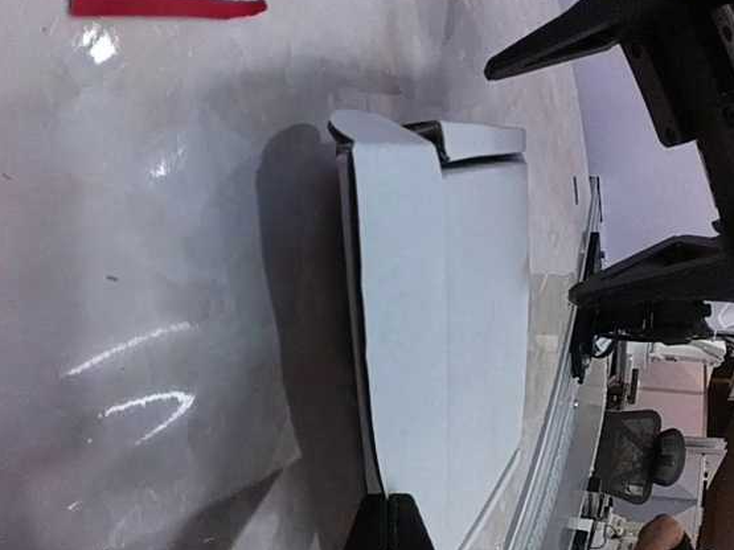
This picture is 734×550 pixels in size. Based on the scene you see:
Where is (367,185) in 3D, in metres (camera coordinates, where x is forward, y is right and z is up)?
(0.078, 0.000, 0.015)

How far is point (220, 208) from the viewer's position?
3.37 inches

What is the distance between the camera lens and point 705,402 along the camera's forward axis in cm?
339.1

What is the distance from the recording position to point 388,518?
3.18 inches

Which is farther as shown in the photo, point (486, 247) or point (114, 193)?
point (486, 247)

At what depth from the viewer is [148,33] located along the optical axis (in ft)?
0.224

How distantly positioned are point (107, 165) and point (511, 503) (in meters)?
0.310

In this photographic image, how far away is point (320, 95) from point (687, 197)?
668 mm

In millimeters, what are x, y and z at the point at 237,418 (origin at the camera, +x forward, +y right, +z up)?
(90, -27, -29)

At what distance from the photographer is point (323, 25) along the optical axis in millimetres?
107

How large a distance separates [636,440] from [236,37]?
8.466 ft

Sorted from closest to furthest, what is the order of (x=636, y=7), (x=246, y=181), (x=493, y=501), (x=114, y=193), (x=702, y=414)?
(x=114, y=193) → (x=246, y=181) → (x=636, y=7) → (x=493, y=501) → (x=702, y=414)

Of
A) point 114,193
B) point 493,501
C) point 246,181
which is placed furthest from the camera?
point 493,501

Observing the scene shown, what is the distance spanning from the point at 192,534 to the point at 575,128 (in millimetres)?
499

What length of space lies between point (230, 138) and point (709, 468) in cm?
382.1

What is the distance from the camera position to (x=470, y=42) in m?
0.191

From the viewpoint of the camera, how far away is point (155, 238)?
2.91 inches

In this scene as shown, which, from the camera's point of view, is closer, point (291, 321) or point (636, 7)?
point (291, 321)

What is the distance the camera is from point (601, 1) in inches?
5.14

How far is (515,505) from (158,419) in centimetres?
29.8

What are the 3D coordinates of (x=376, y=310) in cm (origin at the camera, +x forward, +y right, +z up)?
(8.4, 0.2, -0.6)

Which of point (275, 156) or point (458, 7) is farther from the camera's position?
point (458, 7)

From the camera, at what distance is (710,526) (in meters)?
2.840
